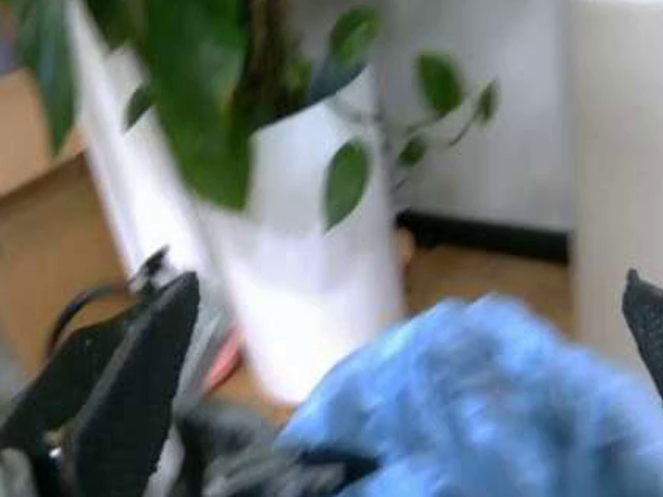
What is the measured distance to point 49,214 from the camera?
120.4 cm

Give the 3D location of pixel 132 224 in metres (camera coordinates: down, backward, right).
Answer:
(-0.040, -1.165, -0.444)

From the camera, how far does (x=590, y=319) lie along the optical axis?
494 millimetres

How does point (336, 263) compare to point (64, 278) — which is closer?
point (336, 263)

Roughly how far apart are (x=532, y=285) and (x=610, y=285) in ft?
2.020

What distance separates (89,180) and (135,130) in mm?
232

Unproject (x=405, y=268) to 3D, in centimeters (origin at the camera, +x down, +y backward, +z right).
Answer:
(3.6, -123.2, 18.5)

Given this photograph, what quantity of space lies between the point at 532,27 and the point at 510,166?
0.720ft

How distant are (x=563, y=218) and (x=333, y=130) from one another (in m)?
0.514

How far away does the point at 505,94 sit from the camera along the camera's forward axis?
1.013m

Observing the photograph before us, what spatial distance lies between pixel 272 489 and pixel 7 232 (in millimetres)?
1130

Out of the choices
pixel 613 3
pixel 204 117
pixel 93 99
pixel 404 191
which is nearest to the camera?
pixel 613 3

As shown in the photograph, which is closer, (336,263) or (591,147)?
(591,147)

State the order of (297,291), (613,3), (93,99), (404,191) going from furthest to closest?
(404,191)
(93,99)
(297,291)
(613,3)

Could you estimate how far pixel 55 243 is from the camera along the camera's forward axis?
4.000 feet

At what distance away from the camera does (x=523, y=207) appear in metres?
1.074

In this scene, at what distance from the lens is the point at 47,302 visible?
122.4 cm

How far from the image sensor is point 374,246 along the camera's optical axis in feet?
3.024

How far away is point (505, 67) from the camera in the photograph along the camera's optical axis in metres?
0.997

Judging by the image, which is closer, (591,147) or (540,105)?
(591,147)

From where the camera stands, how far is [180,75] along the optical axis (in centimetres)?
66.7

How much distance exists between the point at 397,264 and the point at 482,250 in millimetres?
270

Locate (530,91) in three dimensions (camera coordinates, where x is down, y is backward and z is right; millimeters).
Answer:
(-229, -977, 390)
